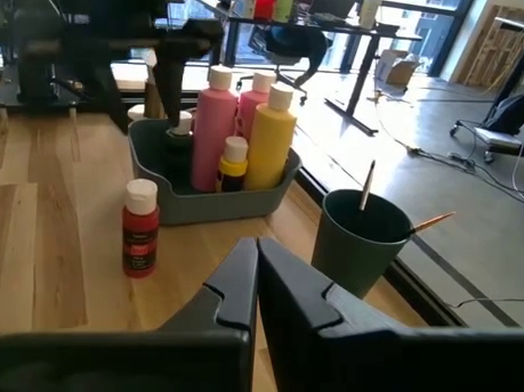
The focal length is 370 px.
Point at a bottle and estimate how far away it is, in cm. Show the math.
Location: (273, 124)
Edge pixels: (259, 189), (282, 85)
Apparent span = √((282 - 259)² + (189 - 85)²) = 107 px
True span ≈ 12.9 cm
Depth = focal length × true span / apparent span = 370 × 12.9 / 107 = 44.6 cm
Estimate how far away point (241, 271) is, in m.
0.080
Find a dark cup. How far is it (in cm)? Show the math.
Location: (357, 262)
Edge pixels: (322, 212), (391, 263)
Apparent span = √((391 - 322)² + (263 - 212)²) = 86 px
True span ≈ 7.5 cm
Depth = focal length × true span / apparent span = 370 × 7.5 / 86 = 32.3 cm
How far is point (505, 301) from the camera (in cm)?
162.1
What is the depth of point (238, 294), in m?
0.069
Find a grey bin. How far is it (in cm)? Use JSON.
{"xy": [190, 207], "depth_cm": 42.6}
